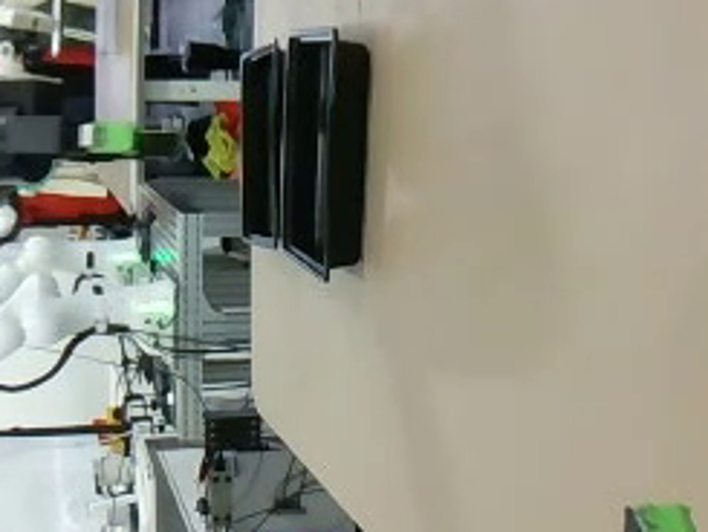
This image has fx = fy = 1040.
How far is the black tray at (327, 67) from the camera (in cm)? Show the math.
Actual span ≈ 19.4 cm
Edges: (319, 276), (327, 30)
Apparent span = √((327 - 319)² + (276 - 30)²) = 246 px
Distance = focal length · actual span / apparent span = 1040 · 19.4 / 246 = 82.0 cm
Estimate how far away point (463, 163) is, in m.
0.609
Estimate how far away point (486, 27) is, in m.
0.571
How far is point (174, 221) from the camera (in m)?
2.795
